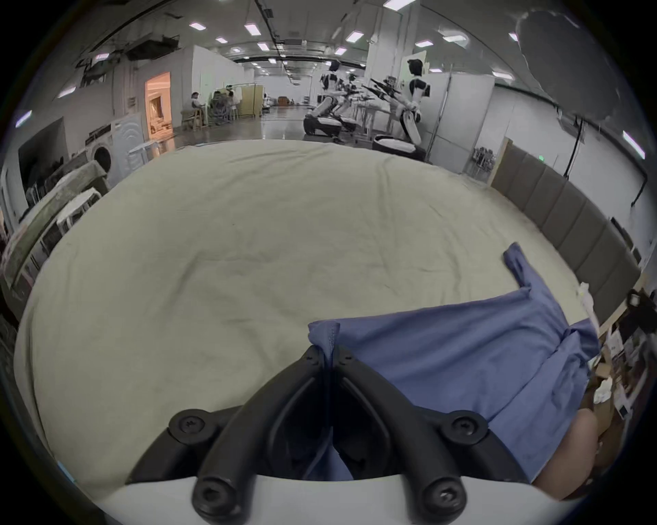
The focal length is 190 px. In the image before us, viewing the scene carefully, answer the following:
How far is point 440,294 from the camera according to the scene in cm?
22.1

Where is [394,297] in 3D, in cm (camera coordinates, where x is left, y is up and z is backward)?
(-7.4, -3.9, -21.0)

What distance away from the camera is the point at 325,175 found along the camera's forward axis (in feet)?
1.453

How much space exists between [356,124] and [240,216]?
512.1cm

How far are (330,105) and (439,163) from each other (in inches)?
88.21

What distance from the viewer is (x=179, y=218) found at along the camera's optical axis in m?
0.264

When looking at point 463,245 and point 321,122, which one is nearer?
point 463,245

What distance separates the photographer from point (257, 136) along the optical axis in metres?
3.074

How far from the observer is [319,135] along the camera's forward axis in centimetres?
316.1

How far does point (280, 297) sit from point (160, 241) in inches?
8.59

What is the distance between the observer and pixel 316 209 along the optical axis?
1.046ft

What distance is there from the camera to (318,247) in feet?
0.822

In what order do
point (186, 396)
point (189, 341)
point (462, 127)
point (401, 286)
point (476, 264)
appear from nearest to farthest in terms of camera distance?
point (186, 396), point (189, 341), point (401, 286), point (476, 264), point (462, 127)

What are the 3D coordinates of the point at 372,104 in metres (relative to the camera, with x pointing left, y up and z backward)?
(-0.821, 3.012, -2.801)

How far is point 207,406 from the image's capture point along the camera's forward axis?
0.106 m

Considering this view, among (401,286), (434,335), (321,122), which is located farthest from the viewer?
(321,122)

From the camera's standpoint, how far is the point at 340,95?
265.7 centimetres

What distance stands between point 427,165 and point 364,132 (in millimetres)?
4072

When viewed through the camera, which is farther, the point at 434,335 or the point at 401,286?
the point at 401,286

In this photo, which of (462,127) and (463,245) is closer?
(463,245)

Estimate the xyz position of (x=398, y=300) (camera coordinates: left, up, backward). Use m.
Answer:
(-0.078, -0.042, -0.207)

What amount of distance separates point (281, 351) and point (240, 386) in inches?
1.86

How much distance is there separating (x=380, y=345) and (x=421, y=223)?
273 millimetres
